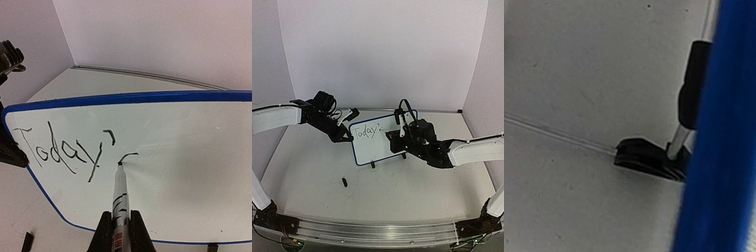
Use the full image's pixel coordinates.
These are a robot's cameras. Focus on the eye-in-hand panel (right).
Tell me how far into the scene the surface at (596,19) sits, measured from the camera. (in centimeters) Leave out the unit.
27.7

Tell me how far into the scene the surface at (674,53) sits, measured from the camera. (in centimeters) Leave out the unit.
27.8

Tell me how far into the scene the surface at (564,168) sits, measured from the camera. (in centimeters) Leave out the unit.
25.0

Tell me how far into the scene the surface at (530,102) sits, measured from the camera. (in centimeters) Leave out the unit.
25.7

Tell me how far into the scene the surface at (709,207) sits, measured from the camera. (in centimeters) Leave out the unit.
4.5

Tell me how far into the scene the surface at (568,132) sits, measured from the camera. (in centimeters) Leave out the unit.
25.6

